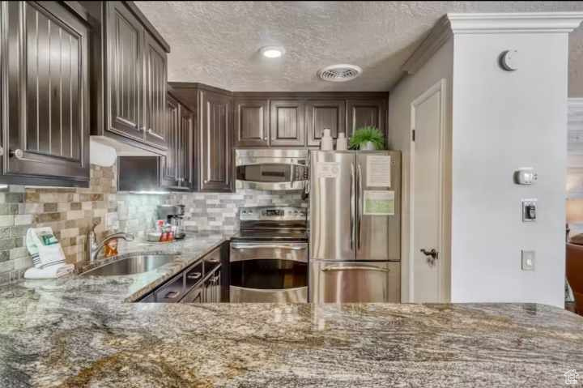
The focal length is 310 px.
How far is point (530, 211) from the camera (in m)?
1.512
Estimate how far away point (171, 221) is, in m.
2.652
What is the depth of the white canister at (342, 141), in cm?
252.1
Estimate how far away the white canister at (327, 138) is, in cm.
253.1
